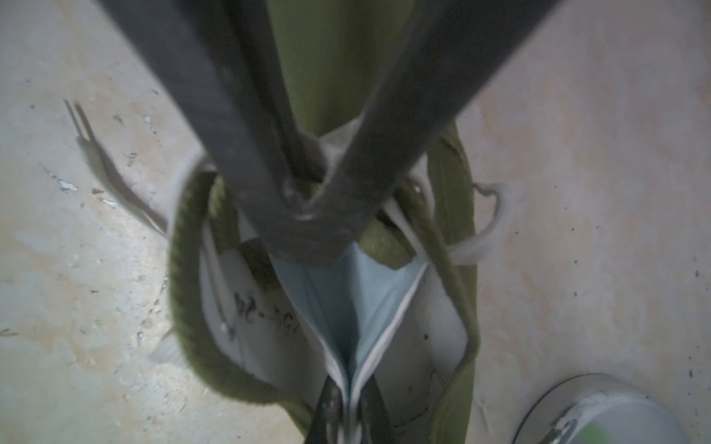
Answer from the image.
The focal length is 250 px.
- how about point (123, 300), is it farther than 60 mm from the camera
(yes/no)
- yes
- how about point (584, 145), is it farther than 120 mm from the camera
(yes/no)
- yes
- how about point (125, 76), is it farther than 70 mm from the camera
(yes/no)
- yes
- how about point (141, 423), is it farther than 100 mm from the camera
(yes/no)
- yes
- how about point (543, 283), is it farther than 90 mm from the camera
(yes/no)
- yes
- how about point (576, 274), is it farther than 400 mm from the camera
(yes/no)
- no
